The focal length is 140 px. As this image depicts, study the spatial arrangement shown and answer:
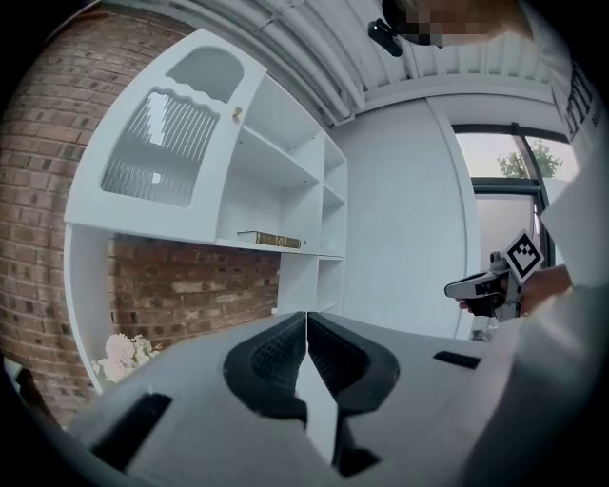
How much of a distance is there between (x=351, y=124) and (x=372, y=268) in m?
1.491

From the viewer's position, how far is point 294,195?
2.257 ft

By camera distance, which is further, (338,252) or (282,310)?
(338,252)

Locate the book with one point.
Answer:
(268,239)

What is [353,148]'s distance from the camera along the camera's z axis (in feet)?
3.965

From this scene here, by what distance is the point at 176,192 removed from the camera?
0.221 meters

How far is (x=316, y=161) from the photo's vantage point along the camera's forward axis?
63.9cm

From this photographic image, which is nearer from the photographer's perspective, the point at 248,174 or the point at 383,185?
the point at 248,174

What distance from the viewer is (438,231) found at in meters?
0.749

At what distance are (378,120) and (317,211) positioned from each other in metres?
1.336

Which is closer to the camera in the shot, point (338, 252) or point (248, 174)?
point (248, 174)

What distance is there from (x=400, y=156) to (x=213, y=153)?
4.230 ft

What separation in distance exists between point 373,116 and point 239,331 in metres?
1.832

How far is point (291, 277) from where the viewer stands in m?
0.668

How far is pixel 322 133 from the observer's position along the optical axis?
25.29 inches

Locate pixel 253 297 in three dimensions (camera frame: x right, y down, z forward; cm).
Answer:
(-26.5, 28.7, 70.0)

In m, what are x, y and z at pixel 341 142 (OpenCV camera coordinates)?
(0.386, -1.054, 1.303)

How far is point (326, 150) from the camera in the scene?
30.38 inches
